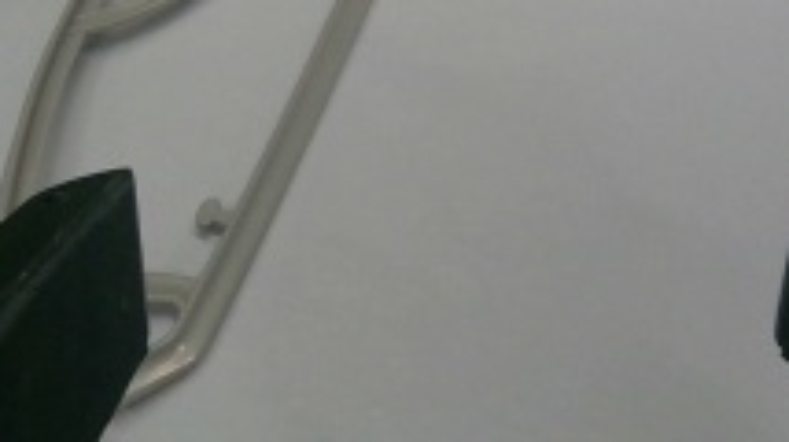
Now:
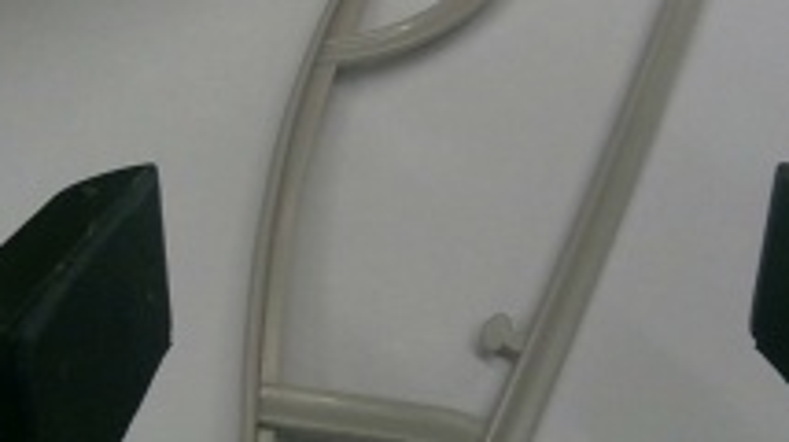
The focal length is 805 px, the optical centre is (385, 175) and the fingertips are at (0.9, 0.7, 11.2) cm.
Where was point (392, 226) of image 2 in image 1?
[129, 149]
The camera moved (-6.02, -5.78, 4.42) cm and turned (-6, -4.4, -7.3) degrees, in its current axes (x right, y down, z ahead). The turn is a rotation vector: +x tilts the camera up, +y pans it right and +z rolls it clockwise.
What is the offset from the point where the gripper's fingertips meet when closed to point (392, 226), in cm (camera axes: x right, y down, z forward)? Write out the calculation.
Same point in image 1: (129, 149)
Lens distortion: small
Without the rotation = (129, 149) rotated by (6, 4.4, 7.3) degrees = (204, 37)
Parallax in y = 37 - 226 = -189 px
Pixels from centre = 37 - 175 = -138 px
Depth = (focal length · move down - pixels from centre · move ahead) / parallax = (805 · (-5.78) - (-138) · 4.42) / (-189) = (-4652.9 - (-609.96)) / (-189) = -4042.94 / (-189) = 21.4 cm
Right of the camera = (x - centre x) · depth / focal length = (392 - 385) · 21.4 / 805 = 0.2 cm
Down from the camera = (y - centre y) · depth / focal length = (226 - 175) · 21.4 / 805 = 1.4 cm
From the fingertips = (right, down, depth) - fingertips = (0.2, 1.4, 21.4) - (0.9, 0.7, 11.2) = (-0.7, 0.7, 10.2) cm
Between the fingers? no
